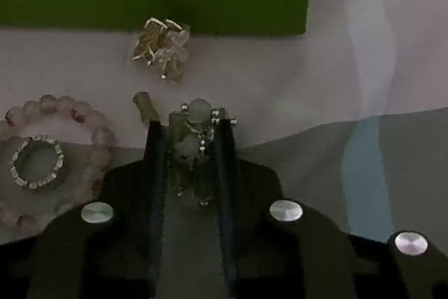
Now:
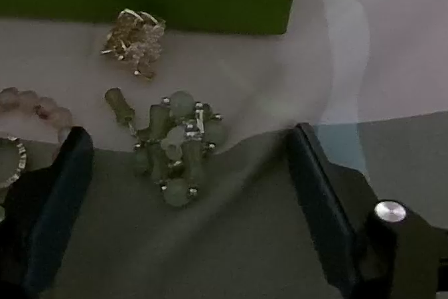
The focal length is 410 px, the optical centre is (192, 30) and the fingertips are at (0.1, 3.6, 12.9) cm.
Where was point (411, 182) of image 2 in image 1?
[429, 179]
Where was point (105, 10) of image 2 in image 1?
[134, 18]
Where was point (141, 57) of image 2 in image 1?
[167, 62]
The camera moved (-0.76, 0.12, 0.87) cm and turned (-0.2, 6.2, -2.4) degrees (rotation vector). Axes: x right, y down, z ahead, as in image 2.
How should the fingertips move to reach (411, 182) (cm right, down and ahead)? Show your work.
In image 1: (429, 179)
Lens distortion: too large to triangulate
Estimated depth ≈ 11.8 cm
Right of the camera ≈ 7.4 cm
Down from the camera ≈ 5.2 cm
From the fingertips = (right, down, depth) − fingertips = (7.4, 5.2, 11.8) − (0.1, 3.6, 12.9) = (7.3, 1.6, -1.1) cm
Between the fingers? no
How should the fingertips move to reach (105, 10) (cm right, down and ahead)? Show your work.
In image 1: (134, 18)
Lens distortion: too large to triangulate
Estimated depth ≈ 15.8 cm
Right of the camera = (x − centre x) × depth / focal length = (105 − 192) × 15.8 / 410 = -3.4 cm
Down from the camera = (y − centre y) × depth / focal length = (10 − 30) × 15.8 / 410 = -0.8 cm
From the fingertips = (right, down, depth) − fingertips = (-3.4, -0.8, 15.8) − (0.1, 3.6, 12.9) = (-3.5, -4.4, 2.9) cm
Between the fingers? no
